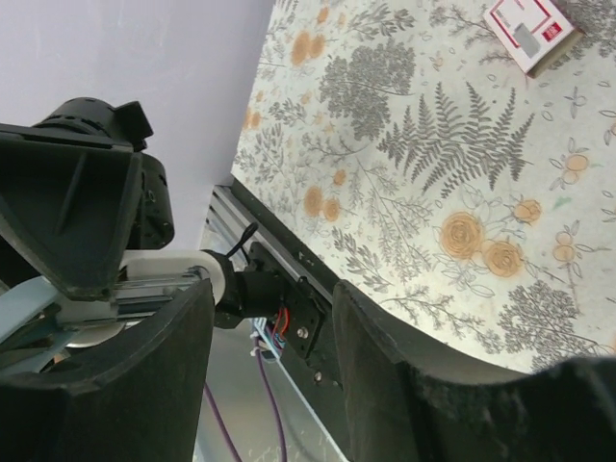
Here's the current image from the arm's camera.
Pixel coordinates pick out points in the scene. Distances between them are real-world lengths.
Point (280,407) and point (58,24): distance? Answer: 617 mm.
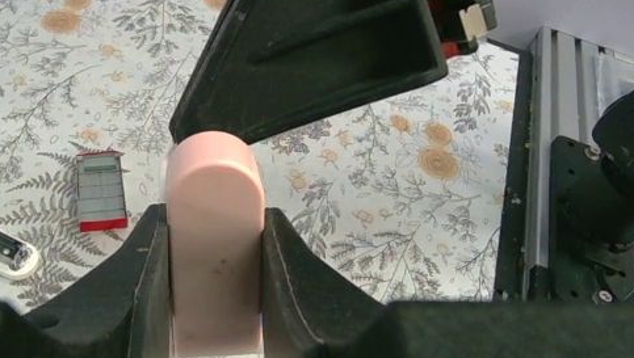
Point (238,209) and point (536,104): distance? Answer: 600 mm.
